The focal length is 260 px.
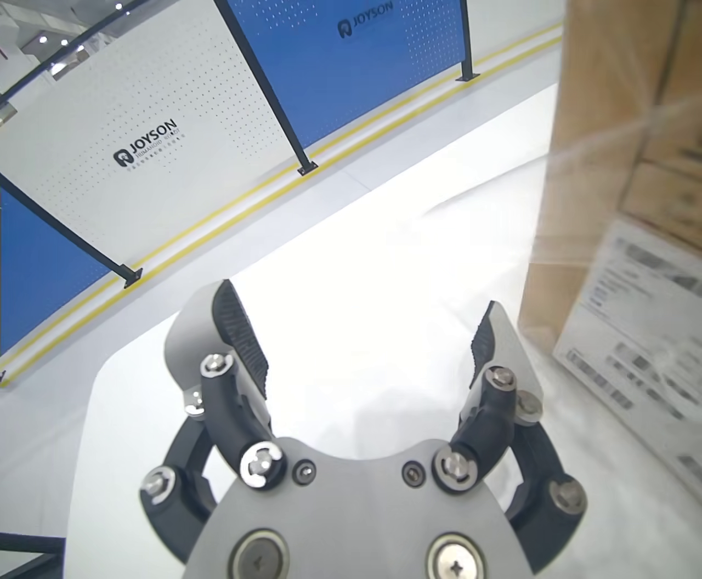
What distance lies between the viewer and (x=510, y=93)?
1642 millimetres

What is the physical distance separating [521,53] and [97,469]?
3196mm

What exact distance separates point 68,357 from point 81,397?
0.506m

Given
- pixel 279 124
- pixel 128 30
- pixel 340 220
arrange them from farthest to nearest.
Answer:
pixel 279 124 → pixel 128 30 → pixel 340 220

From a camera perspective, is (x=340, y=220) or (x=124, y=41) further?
(x=124, y=41)

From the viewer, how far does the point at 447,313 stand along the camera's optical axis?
185 millimetres

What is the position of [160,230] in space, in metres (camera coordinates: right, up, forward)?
(-1.347, 0.406, 1.733)

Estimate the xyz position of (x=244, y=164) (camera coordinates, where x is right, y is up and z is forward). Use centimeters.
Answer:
(-76.2, 84.7, 173.7)

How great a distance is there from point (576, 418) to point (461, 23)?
2605 millimetres

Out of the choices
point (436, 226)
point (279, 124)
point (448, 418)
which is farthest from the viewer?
point (279, 124)

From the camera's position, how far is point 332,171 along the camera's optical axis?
5.785ft

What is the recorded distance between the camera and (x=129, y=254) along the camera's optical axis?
172.9cm

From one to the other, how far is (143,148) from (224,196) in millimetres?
499

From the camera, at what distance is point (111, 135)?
1.330m

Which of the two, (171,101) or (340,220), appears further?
(171,101)

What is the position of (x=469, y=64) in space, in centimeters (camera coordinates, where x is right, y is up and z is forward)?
(85.9, 174.0, 191.7)

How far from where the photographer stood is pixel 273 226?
159.2cm

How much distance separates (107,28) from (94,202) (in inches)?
35.73

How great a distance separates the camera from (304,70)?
1.556 m

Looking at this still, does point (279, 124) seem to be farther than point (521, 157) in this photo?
Yes

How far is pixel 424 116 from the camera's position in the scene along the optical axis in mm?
1807

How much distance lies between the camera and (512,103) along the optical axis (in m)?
1.558

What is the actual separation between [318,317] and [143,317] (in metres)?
1.766
